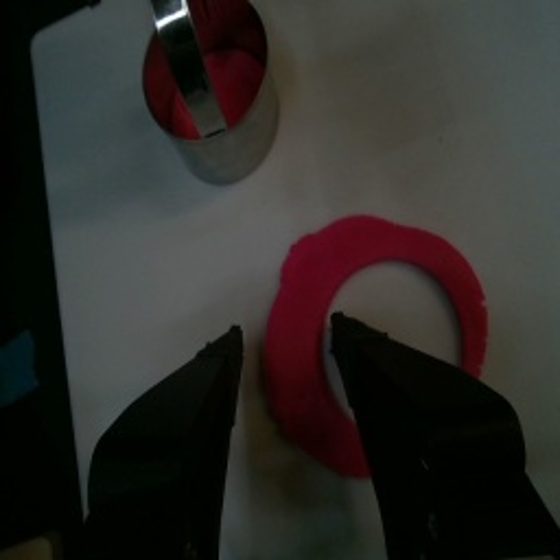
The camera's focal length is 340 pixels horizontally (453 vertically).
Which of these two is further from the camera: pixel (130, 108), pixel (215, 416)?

My answer is pixel (130, 108).

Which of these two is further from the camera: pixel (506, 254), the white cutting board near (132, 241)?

My answer is the white cutting board near (132, 241).

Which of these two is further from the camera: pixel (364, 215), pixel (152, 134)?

My answer is pixel (152, 134).

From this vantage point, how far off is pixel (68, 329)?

Roughly 18.6 centimetres from the viewpoint.

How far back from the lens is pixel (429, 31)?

Close to 18.3 centimetres.

